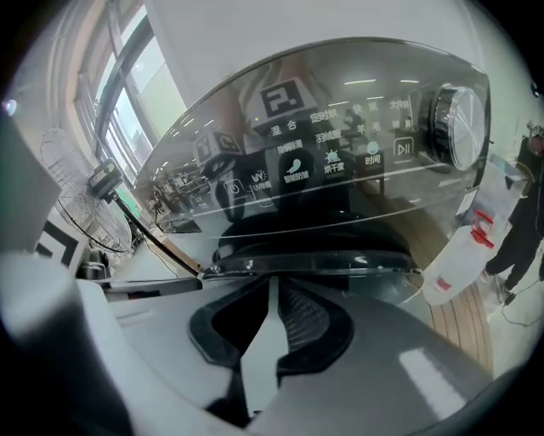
> I want to know how far point (x=204, y=203) is from the camera.
A) 0.133 meters B) 0.064 meters
A
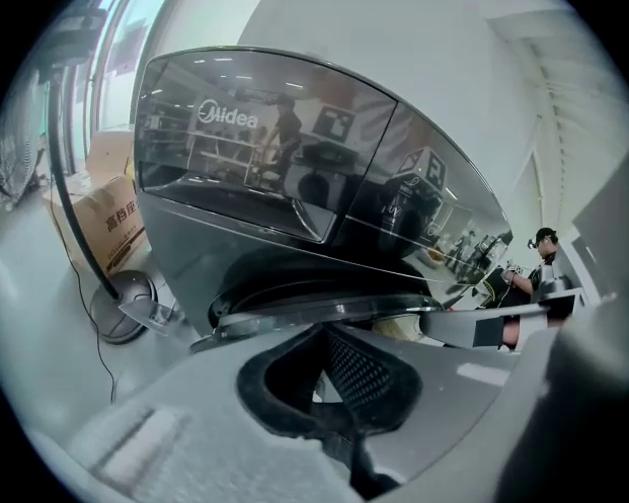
> I want to know how far point (x=335, y=175) is from the camera.
A) 0.021 meters B) 0.096 meters C) 0.010 meters D) 0.045 meters
B
